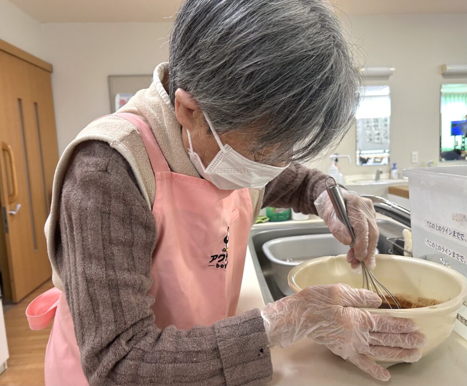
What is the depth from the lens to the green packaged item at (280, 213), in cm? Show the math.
Opposite edges: (266, 214), (291, 214)
Physical size across the line of sight ≈ 13.7 cm
Apparent size = 291 − 266 = 25 px
Focal length ≈ 340 px
Depth = focal length × physical size / apparent size = 340 × 13.7 / 25 = 186.3 cm
